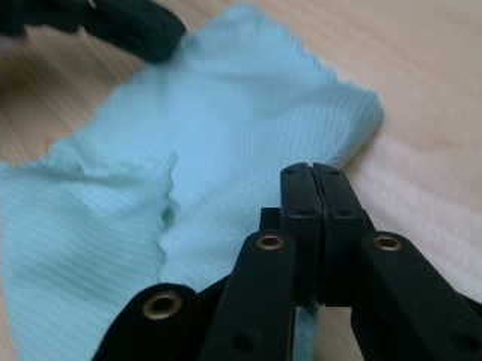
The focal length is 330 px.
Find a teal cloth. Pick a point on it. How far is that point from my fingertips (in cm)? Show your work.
Where the fingertips would meet: pixel (308, 199), depth ≈ 11.2 cm
Teal cloth: pixel (128, 211), depth ≈ 13.4 cm
Forward = object depth - fingertip depth = 13.4 - 11.2 = 2.2 cm
Right of the fingertips ≈ -7.2 cm
Down from the fingertips ≈ 0.6 cm
Total distance = √(forward² + right² + down²) = √(2.2² + (-7.2)² + 0.6²) = 7.6 cm
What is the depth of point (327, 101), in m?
0.127
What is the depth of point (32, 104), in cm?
18.4
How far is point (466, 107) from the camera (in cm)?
14.0
